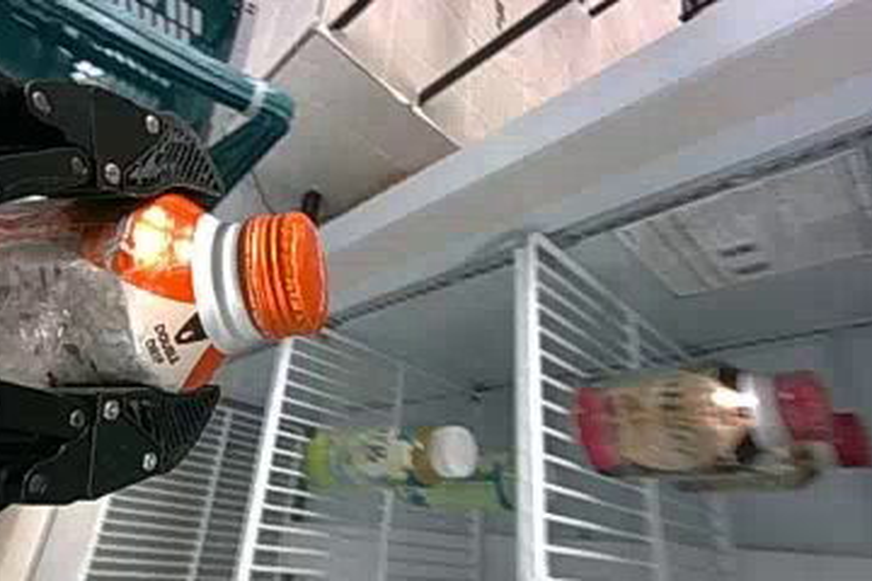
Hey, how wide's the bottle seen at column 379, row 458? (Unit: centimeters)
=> Maybe 4.7cm.
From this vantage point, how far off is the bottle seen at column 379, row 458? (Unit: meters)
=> It's about 0.447m away.
